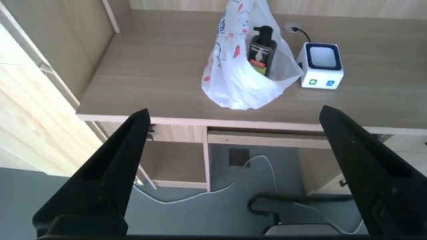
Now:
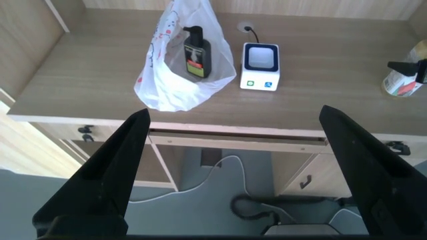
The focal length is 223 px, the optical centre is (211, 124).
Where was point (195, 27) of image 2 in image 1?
[265, 27]
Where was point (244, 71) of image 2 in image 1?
[309, 69]
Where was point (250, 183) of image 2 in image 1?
[279, 182]
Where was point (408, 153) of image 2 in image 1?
out of view
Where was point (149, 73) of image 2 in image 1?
[217, 72]
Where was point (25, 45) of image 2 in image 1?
[86, 46]
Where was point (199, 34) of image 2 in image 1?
[269, 34]
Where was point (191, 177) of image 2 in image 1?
[222, 177]
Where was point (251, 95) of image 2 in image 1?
[312, 94]
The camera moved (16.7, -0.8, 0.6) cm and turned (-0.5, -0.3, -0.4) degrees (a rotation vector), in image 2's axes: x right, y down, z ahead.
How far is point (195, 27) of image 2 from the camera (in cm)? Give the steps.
Same point in image 1: (265, 27)
Lens distortion: small
Without the rotation = (265, 27) rotated by (0.5, 0.3, 0.4) degrees = (267, 25)
Parallax in x = 267 - 195 = 72 px
Pixels from centre = 267 - 211 = 56 px
Depth = (focal length * move right - pixels from centre * move ahead) / parallax = (223 * 16.7 - 56 * 0.6) / 72 = (3724.1 - 33.6) / 72 = 3690.5 / 72 = 51.3 cm
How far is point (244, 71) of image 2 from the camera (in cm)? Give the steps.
Same point in image 1: (309, 69)
Lens distortion: small
Without the rotation = (309, 69) rotated by (0.5, 0.3, 0.4) degrees = (311, 67)
Parallax in x = 311 - 244 = 67 px
Pixels from centre = 311 - 211 = 100 px
Depth = (focal length * move right - pixels from centre * move ahead) / parallax = (223 * 16.7 - 100 * 0.6) / 67 = (3724.1 - 60) / 67 = 3664.1 / 67 = 54.7 cm
